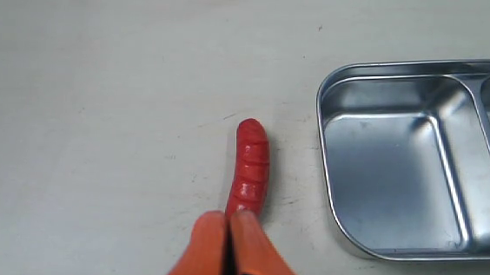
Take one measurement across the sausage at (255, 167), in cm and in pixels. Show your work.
Physical size ≈ 2.7 cm
Endpoints: (235, 165), (269, 169)
Size in the image = √((269 − 235)² + (169 − 165)²) = 34 px
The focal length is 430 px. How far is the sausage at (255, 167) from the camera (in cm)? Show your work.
Distance = focal length × physical size / size in the image = 430 × 2.7 / 34 = 34.1 cm
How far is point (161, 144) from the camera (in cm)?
37.5
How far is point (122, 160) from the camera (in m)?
0.369
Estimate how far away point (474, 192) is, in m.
0.330
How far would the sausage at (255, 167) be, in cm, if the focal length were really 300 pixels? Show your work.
Distance = focal length × physical size / size in the image = 300 × 2.7 / 34 = 23.8 cm
